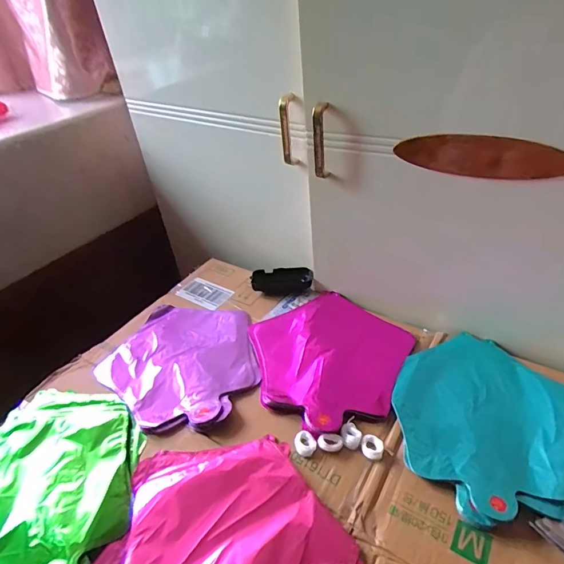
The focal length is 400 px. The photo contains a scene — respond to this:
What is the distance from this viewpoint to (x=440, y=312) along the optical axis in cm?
65.2

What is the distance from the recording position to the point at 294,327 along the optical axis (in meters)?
0.660

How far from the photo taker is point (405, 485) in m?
0.453

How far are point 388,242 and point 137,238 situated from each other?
2.349 ft

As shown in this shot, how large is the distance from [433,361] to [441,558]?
254 millimetres

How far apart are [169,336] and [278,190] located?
101.3cm

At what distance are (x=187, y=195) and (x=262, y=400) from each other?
35.68 inches

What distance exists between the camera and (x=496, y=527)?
40.5 centimetres

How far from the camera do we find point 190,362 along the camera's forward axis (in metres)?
0.620

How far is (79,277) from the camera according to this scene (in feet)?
3.364

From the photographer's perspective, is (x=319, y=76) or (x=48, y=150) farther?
(x=48, y=150)

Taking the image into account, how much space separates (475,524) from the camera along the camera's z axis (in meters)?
0.408

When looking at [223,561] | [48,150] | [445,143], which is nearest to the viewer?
[223,561]

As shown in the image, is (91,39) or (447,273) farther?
(91,39)

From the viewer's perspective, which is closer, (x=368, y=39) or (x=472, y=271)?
(x=368, y=39)

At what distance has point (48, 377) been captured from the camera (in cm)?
64.6

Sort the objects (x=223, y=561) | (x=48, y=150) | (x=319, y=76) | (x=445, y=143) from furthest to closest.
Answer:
(x=48, y=150)
(x=319, y=76)
(x=445, y=143)
(x=223, y=561)

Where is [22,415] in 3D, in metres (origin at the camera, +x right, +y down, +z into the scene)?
(-0.380, 0.196, 0.590)

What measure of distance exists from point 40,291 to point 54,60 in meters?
0.649

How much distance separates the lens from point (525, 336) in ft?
2.014

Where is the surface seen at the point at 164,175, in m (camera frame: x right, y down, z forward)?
(-0.339, -0.306, 1.161)

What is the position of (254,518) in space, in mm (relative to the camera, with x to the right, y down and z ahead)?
(-29, 255, 434)

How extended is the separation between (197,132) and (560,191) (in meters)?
0.930
